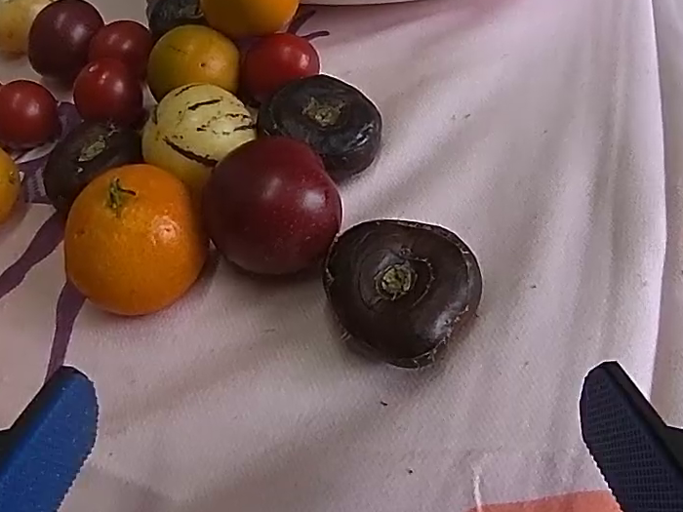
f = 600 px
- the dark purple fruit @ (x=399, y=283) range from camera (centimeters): 16
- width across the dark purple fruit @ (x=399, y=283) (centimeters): 4
